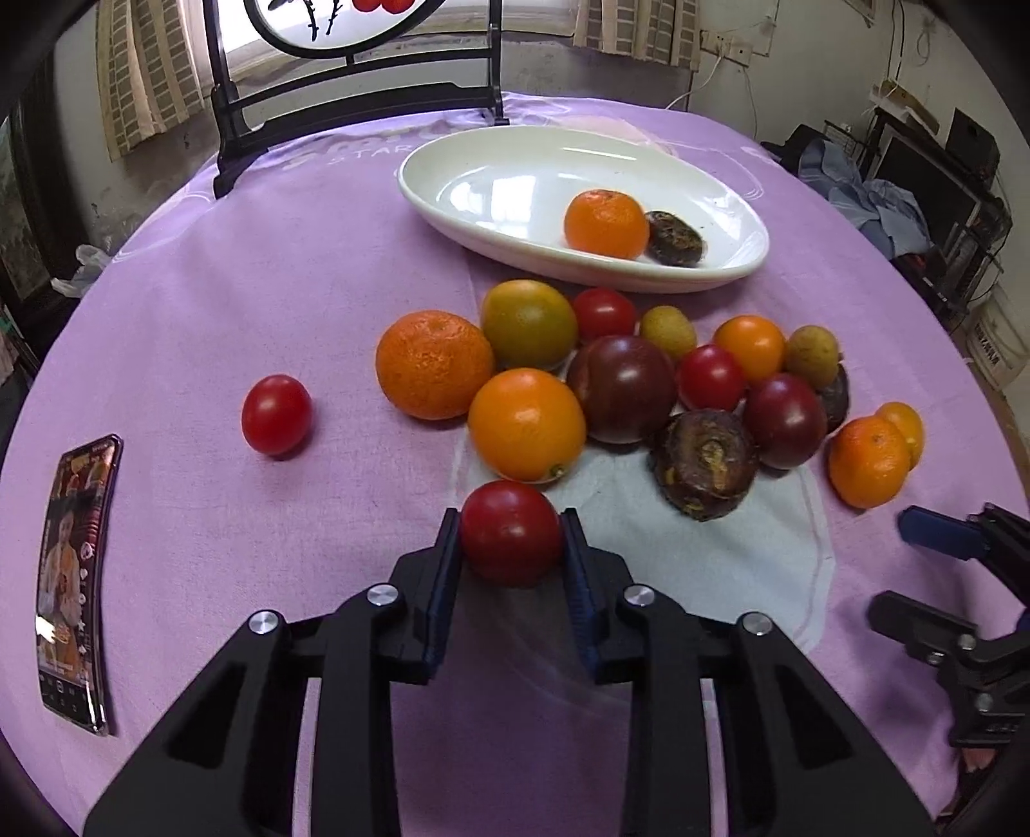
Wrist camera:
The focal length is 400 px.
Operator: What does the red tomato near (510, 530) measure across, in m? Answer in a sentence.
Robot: The breadth of the red tomato near (510, 530) is about 0.027m.
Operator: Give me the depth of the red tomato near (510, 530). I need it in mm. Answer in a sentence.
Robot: The z-distance from the camera to the red tomato near (510, 530) is 101mm.
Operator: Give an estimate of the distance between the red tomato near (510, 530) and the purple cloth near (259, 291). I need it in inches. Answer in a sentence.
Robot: A straight line from the red tomato near (510, 530) to the purple cloth near (259, 291) would be 8.2in long.
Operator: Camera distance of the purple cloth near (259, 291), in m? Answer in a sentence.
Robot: Relative to the camera, the purple cloth near (259, 291) sits at a depth of 0.195m.
